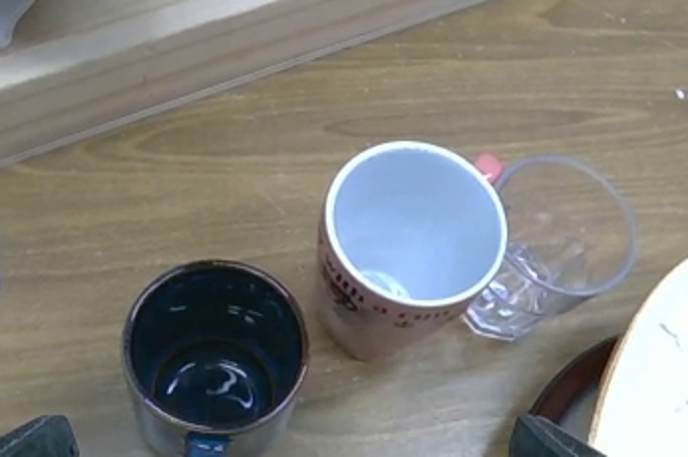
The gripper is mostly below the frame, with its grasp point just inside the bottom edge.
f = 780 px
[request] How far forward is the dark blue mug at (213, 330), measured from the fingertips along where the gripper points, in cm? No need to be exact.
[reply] 12 centimeters
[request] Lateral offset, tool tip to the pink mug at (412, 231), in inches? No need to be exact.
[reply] Right 2 inches
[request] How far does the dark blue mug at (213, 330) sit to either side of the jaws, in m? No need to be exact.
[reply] Left 0.04 meters
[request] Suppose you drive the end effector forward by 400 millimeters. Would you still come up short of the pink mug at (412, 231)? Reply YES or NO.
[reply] NO
